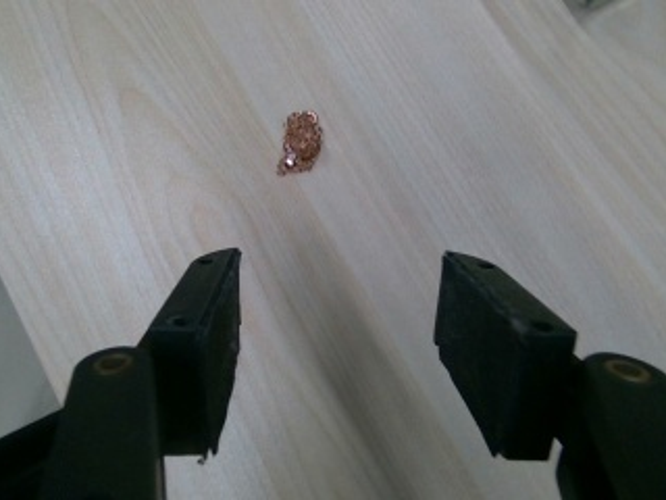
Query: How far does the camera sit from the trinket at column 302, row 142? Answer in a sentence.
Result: Seen from the camera, the trinket at column 302, row 142 lies at a depth of 15.5 centimetres.
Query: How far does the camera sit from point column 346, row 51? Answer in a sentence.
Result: Seen from the camera, point column 346, row 51 lies at a depth of 16.0 centimetres.
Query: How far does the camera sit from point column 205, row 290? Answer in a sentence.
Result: Seen from the camera, point column 205, row 290 lies at a depth of 8.2 centimetres.
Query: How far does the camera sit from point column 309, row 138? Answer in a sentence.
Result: Seen from the camera, point column 309, row 138 lies at a depth of 15.6 centimetres.
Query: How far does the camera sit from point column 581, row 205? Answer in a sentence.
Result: Seen from the camera, point column 581, row 205 lies at a depth of 15.6 centimetres.
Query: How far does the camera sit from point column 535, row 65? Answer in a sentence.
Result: Seen from the camera, point column 535, row 65 lies at a depth of 16.1 centimetres.
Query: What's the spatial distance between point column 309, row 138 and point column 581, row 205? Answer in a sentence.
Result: The estimated distance from point column 581, row 205 to point column 309, row 138 is 9.3 centimetres.
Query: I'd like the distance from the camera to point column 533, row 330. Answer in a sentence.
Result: Point column 533, row 330 sits 7.1 centimetres from the camera.
